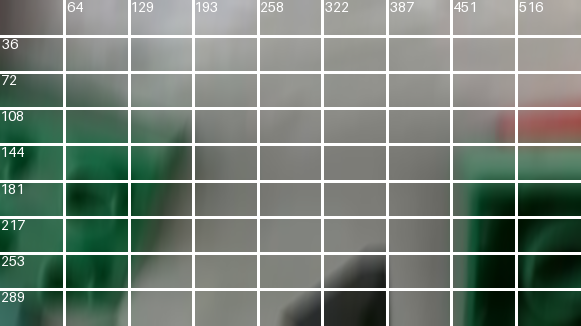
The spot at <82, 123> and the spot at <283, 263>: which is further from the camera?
the spot at <283, 263>
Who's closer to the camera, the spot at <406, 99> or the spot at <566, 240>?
the spot at <566, 240>
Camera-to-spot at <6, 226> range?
11.5 centimeters
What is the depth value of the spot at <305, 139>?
12.9 centimeters
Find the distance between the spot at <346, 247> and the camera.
13.6 centimeters
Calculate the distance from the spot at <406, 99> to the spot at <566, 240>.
4.4 centimeters
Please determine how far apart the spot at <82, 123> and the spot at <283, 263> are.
4.9 centimeters
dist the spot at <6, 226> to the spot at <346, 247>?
6.2 centimeters
